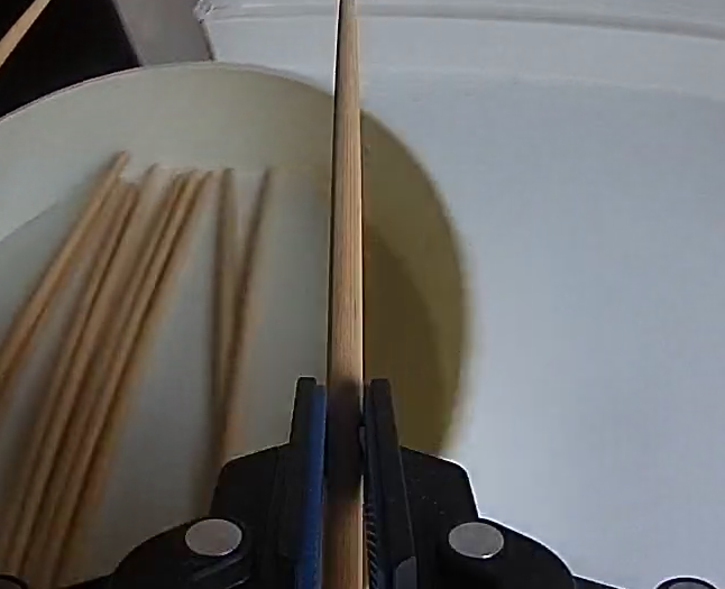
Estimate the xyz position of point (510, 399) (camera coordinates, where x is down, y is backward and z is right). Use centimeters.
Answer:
(4.1, -26.1, 5.7)

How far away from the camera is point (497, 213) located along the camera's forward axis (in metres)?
0.32

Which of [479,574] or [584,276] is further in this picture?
[584,276]

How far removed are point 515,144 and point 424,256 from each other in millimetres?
127

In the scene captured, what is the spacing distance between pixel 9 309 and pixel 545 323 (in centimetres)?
24.1

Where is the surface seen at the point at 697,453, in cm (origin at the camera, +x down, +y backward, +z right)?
(6.1, -23.3, 12.5)

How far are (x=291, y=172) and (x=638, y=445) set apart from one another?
0.19m

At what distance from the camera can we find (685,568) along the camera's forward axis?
0.21 m

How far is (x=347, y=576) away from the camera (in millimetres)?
100

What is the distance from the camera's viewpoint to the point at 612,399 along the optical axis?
253mm

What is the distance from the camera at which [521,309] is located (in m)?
0.28

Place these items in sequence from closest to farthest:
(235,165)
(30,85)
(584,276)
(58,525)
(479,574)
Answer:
(479,574) < (58,525) < (584,276) < (235,165) < (30,85)

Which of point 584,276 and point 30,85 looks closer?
point 584,276

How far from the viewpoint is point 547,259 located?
0.971ft

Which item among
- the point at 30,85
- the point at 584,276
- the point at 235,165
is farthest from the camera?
the point at 30,85

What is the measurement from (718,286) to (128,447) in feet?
0.82

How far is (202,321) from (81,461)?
7.5 cm

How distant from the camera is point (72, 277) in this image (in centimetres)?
29.9

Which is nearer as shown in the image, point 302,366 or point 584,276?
point 302,366

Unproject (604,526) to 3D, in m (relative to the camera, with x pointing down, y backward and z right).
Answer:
(0.083, -0.225, 0.085)

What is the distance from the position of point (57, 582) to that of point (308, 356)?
0.12 metres

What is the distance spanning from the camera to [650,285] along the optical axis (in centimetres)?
28.0

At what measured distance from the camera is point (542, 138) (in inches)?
13.43
